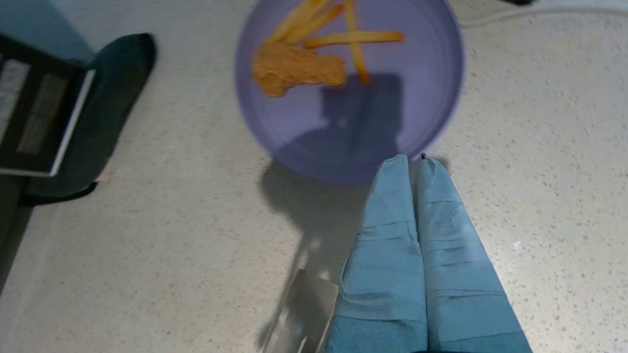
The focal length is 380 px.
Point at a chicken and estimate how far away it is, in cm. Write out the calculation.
Position in the image: (288, 66)
Endpoints: (252, 70), (345, 70)
Span in pixels = 345 - 252 = 93 px
True span ≈ 7.8 cm
Distance from the camera = focal length * true span / span in pixels = 380 * 7.8 / 93 = 31.9 cm
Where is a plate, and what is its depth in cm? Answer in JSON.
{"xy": [330, 131], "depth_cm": 34.0}
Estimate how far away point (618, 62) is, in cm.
32.4
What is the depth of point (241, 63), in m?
0.328
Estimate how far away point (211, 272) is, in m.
0.343
